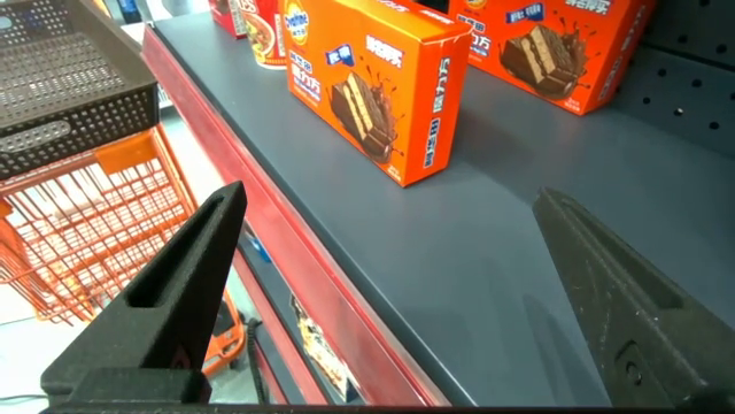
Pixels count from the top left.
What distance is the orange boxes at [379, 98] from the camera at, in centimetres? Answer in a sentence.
The estimated depth of the orange boxes at [379, 98] from the camera is 25.9 centimeters.

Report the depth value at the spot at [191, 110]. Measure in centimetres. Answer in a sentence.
The photo places the spot at [191, 110] at a depth of 39.4 centimeters.

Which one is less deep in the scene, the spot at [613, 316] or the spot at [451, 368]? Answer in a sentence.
From the camera's viewpoint, the closer of the spot at [613, 316] and the spot at [451, 368] is the spot at [613, 316].

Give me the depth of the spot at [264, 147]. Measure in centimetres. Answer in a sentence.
In camera coordinates, the spot at [264, 147] has a depth of 30.6 centimeters.

